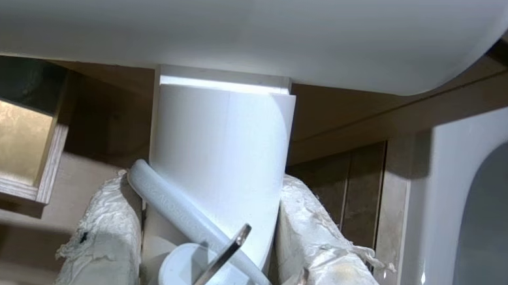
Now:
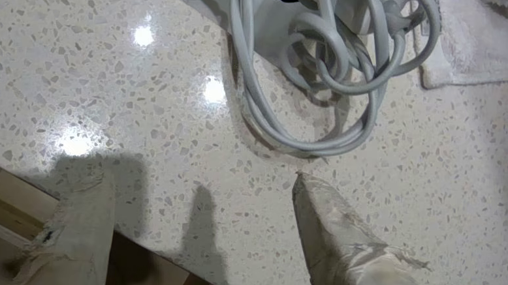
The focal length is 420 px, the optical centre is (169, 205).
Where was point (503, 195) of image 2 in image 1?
out of view
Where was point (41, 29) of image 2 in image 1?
out of view
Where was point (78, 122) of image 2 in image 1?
out of view
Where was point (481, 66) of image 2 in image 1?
out of view
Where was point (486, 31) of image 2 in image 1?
out of view
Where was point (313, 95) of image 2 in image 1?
out of view
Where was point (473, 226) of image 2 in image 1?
out of view
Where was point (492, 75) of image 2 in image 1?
out of view
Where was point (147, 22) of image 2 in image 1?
out of view
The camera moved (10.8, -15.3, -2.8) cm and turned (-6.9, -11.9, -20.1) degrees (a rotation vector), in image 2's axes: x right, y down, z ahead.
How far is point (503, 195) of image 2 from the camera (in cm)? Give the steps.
Same point in image 1: out of view, so can't triangulate
Estimated depth ≈ 26.8 cm
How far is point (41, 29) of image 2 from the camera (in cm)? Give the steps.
Same point in image 1: out of view, so can't triangulate
Estimated depth ≈ 20.5 cm
